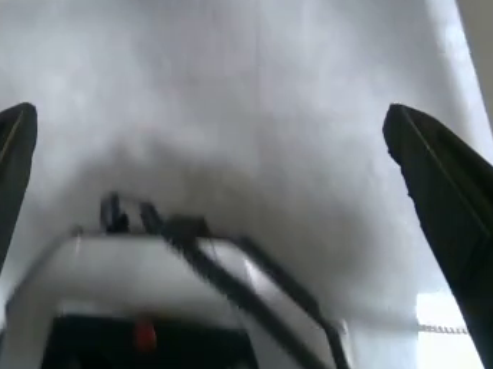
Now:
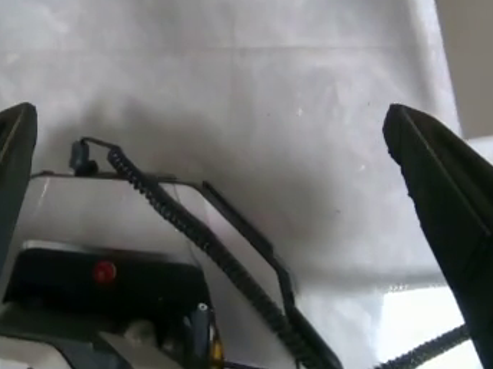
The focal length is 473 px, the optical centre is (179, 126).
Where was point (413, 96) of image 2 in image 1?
hidden
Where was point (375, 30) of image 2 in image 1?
[409, 91]
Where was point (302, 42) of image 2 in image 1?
[331, 106]
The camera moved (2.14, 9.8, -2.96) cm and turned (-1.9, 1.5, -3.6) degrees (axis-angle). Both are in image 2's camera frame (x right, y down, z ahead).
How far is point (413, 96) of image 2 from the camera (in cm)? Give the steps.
Same point in image 1: hidden, so can't triangulate
Estimated depth ≈ 74.1 cm
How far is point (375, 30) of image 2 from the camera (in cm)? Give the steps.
Same point in image 1: (409, 91)
Lens distortion: small
With the camera's turn undone = (409, 91) rotated by (1.9, -1.5, 3.6) degrees = (397, 90)
Parallax in y = 90 − 30 = 60 px
Pixels from centre = 90 − 126 = -36 px
Depth = (focal length × move down − pixels from centre × move ahead) ÷ parallax = (473 × 9.8 − (-36) × (-2.96)) ÷ 60 = (4635.4 − 106.56) ÷ 60 = 4528.84 ÷ 60 = 75.5 cm
